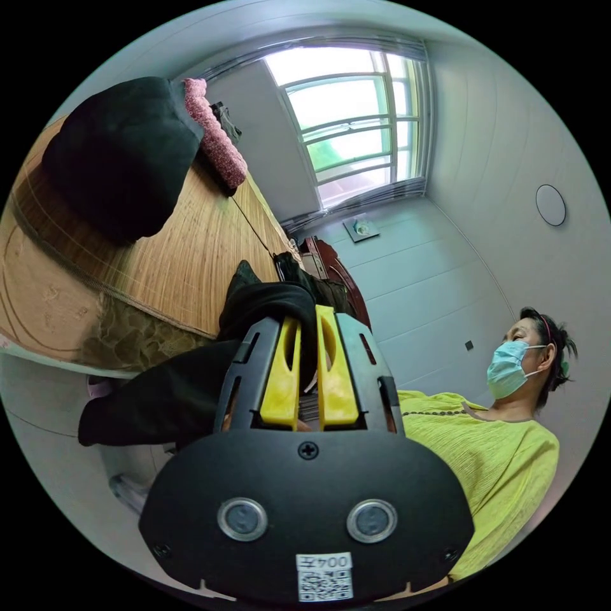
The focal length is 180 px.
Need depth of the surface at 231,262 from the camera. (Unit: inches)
24.6 inches
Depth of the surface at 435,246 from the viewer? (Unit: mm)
2269 millimeters
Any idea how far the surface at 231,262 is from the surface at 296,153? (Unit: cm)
240.6 centimeters
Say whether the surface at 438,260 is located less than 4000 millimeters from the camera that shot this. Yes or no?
yes
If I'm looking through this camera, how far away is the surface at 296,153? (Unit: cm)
193.0 centimeters
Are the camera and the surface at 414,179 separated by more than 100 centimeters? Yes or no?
yes
